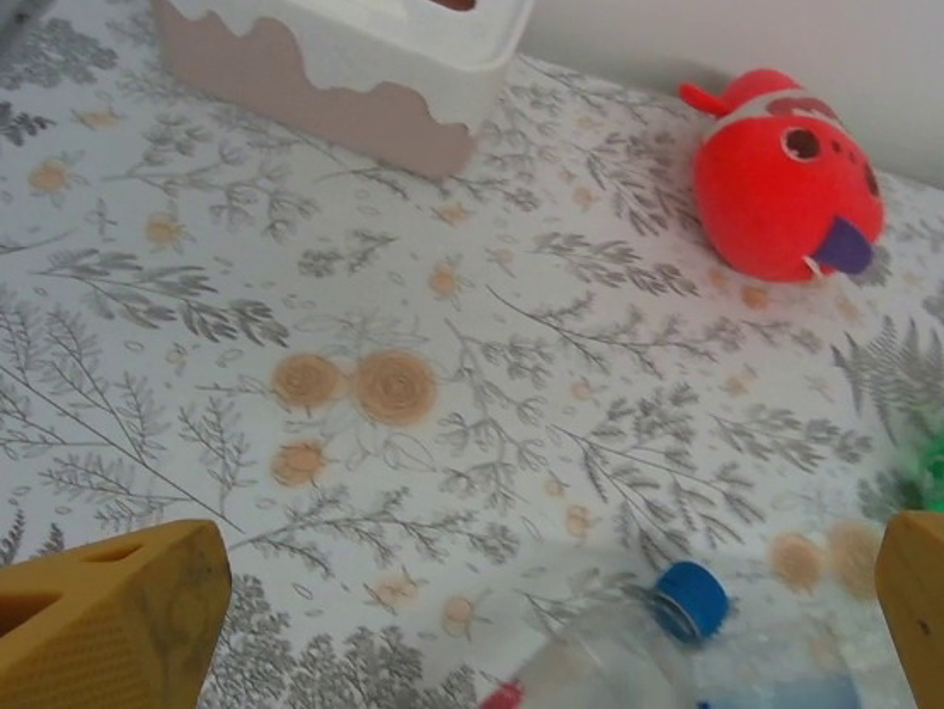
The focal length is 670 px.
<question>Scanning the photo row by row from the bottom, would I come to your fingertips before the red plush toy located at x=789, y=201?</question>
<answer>yes</answer>
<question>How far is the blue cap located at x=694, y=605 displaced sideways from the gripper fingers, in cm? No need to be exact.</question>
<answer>6cm right</answer>
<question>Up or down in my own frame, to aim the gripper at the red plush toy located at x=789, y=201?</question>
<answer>down</answer>
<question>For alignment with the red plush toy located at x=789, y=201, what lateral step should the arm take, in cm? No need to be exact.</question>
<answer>13cm right</answer>
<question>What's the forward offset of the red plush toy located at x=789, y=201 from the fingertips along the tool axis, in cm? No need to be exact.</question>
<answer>28cm</answer>
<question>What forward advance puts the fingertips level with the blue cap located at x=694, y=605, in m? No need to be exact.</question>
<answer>0.12m</answer>
